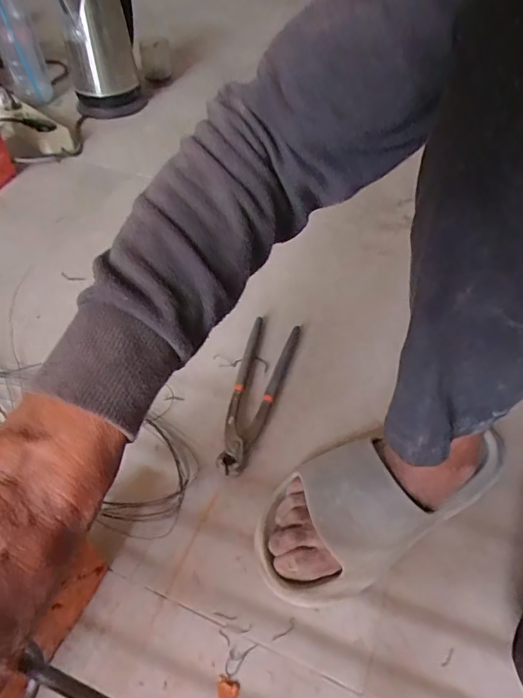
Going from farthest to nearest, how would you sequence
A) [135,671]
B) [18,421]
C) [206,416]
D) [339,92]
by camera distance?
[206,416], [135,671], [339,92], [18,421]

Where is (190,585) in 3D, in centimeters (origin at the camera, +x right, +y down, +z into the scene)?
(-6.5, 21.6, 42.8)

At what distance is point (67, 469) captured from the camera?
20.3 centimetres

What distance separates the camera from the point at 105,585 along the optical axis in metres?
0.425

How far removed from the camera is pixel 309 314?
63.5 cm

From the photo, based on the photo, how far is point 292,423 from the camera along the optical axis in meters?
0.540

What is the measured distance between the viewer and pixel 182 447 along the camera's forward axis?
0.506 metres

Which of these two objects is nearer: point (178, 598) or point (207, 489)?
point (178, 598)

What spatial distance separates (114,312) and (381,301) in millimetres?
499

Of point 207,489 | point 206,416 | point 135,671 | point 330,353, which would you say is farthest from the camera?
point 330,353

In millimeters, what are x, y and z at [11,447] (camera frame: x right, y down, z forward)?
(-108, 42, 202)

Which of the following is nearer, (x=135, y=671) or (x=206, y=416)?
(x=135, y=671)

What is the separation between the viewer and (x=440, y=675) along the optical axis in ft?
1.252

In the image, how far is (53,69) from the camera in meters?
1.217

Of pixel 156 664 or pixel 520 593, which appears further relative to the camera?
pixel 520 593

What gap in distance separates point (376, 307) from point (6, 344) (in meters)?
0.494

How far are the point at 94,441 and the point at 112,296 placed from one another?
70 millimetres

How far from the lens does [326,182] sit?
272mm

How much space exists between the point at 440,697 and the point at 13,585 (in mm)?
357

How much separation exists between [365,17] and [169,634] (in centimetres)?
45.8

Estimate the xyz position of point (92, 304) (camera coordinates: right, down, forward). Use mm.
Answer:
(-83, -22, 232)

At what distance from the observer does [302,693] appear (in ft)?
1.224

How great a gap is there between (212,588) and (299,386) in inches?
9.56
